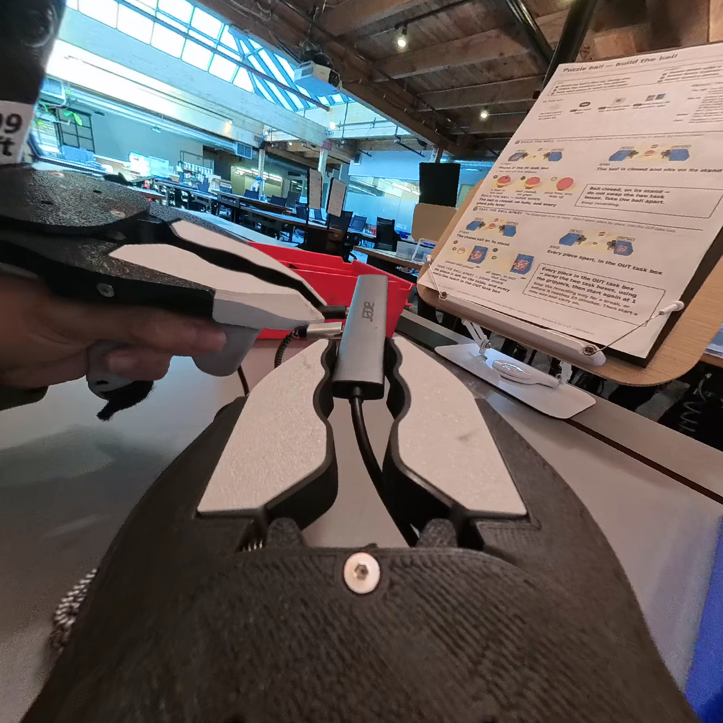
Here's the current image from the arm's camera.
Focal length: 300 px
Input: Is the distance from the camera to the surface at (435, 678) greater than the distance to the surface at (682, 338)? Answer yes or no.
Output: No.
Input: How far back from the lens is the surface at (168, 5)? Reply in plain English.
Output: Measured from the camera, the surface at (168, 5) is 185.5 inches away.
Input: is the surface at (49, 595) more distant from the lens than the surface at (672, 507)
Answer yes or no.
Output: No.
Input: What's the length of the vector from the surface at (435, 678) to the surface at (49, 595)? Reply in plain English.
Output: From the surface at (435, 678) to the surface at (49, 595) it is 7.1 inches.
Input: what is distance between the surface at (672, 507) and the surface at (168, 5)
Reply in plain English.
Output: The vector from the surface at (672, 507) to the surface at (168, 5) has a length of 311.2 inches.
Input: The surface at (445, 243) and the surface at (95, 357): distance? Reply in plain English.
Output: The distance separating the surface at (445, 243) and the surface at (95, 357) is roughly 18.0 inches.
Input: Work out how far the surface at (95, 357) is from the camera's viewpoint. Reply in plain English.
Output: From where the picture was taken, the surface at (95, 357) is about 6.2 inches away.
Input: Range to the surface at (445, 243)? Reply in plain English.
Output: Relative to the camera, the surface at (445, 243) sits at a depth of 18.7 inches.
